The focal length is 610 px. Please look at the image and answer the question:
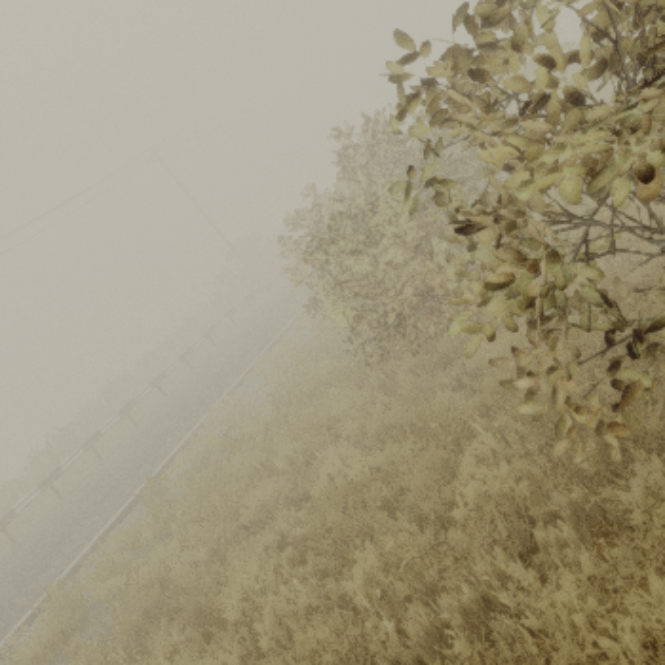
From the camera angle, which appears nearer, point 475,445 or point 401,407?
point 475,445

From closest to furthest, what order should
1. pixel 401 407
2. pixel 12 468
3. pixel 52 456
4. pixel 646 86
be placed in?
pixel 646 86 < pixel 401 407 < pixel 52 456 < pixel 12 468

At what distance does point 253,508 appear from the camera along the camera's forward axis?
7.92 m

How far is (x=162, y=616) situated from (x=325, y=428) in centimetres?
326

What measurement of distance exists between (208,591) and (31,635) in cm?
473

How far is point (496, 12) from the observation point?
3.44 meters

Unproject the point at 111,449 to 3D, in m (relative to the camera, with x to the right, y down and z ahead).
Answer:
(-8.20, 4.23, 22.06)

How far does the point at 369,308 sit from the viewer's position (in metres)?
10.1

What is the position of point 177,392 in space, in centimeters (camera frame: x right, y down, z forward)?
(-585, 216, 2245)

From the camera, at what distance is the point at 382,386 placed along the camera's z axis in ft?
31.8

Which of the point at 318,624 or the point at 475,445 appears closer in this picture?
the point at 318,624

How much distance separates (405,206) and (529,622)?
2.55 m

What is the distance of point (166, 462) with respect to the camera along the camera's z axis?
14.4m

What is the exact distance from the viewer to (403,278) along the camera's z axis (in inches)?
346

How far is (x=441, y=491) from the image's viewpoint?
5586mm

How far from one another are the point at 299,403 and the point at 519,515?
20.7ft

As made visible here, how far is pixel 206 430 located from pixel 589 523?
1076 cm

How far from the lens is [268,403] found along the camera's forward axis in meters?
11.5

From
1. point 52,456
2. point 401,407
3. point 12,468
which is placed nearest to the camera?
point 401,407

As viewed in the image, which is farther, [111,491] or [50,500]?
[50,500]

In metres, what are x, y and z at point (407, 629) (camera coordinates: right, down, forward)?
(0.48, 2.06, 4.70)

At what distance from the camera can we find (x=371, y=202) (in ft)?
29.2

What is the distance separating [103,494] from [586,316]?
1390 cm
